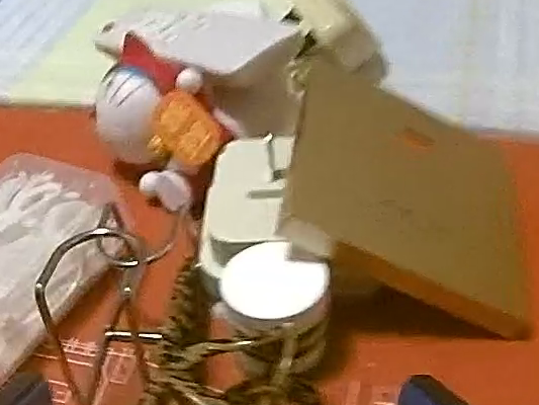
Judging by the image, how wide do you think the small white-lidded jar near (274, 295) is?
0.031 m

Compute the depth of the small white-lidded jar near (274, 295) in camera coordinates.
0.213 m

